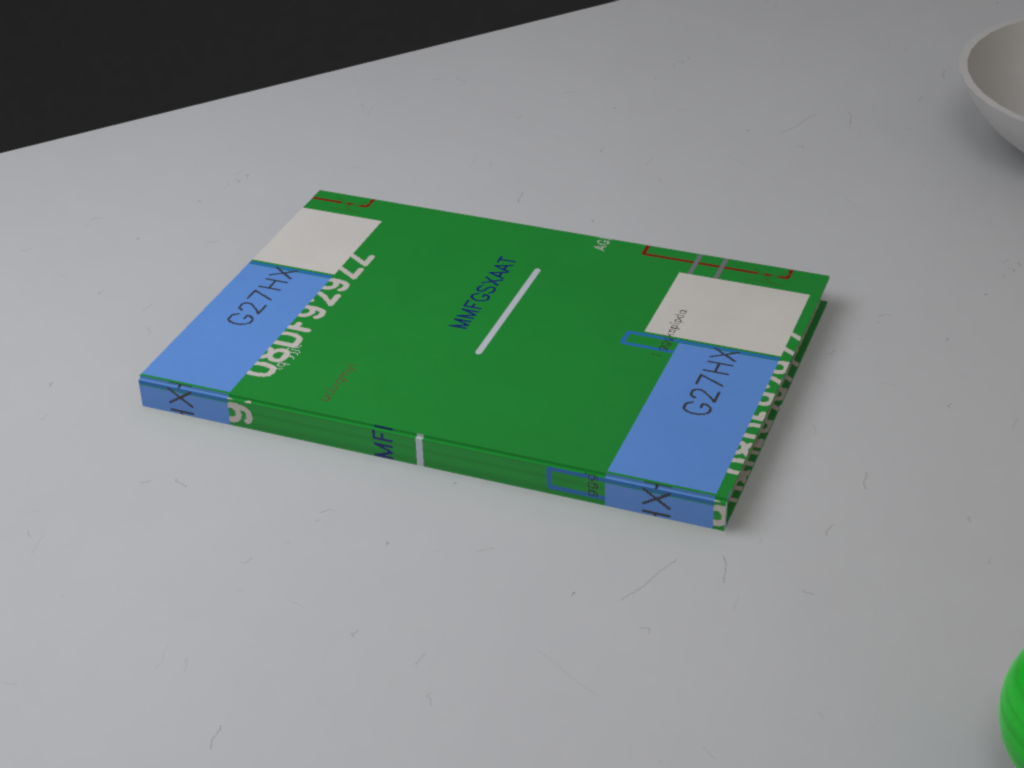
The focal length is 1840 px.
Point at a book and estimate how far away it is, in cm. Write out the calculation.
Location: (502, 354)
Edges: (227, 285), (781, 404)
Size in pixels = √((781 − 227)² + (404 − 285)²) = 567 px
Real size ≈ 17.7 cm
Depth = focal length × real size ÷ size in pixels = 1840 × 17.7 ÷ 567 = 57.4 cm
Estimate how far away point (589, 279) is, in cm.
57.7
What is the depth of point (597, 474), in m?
0.49
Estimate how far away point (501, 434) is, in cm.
50.9
